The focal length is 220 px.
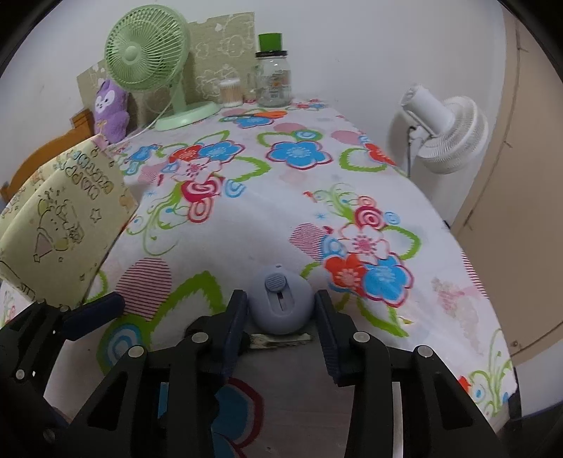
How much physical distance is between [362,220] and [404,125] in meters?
0.69

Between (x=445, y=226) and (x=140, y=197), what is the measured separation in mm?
330

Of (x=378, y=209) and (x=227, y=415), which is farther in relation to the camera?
(x=378, y=209)

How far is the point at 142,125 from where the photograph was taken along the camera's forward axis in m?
0.50

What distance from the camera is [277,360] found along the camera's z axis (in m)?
0.10

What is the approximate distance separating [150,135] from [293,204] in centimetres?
43.0

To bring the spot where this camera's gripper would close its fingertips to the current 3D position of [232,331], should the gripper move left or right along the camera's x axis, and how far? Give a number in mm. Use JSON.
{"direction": "left", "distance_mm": 21}

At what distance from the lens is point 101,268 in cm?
15.0

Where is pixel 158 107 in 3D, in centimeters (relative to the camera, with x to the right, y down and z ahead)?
(-36.4, -40.1, 48.0)

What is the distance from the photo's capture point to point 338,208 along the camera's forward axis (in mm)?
182

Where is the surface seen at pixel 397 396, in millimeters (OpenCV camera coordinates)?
(64, 84, 82)

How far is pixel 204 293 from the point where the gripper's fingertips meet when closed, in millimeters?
52

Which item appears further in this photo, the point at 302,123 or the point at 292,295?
the point at 302,123

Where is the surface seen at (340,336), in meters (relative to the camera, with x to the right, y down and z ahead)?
(0.025, 0.038, 0.079)

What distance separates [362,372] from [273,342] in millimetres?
60

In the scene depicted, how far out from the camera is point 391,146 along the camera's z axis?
0.67 metres

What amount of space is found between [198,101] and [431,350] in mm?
696

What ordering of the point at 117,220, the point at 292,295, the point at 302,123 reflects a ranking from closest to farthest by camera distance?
the point at 292,295 → the point at 117,220 → the point at 302,123

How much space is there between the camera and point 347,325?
8.7cm

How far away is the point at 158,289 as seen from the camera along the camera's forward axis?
0.448 feet

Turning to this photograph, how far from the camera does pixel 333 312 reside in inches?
3.76

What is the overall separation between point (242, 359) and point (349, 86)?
70.3cm

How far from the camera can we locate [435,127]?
426 millimetres

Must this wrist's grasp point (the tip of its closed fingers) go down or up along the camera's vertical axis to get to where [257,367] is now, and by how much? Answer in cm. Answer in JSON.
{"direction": "down", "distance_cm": 3.1}

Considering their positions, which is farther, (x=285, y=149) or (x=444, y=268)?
(x=285, y=149)

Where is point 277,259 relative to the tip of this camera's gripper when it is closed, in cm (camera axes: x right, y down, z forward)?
(-0.2, -2.4, 2.0)

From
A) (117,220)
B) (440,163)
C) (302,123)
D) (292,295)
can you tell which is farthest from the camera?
(440,163)
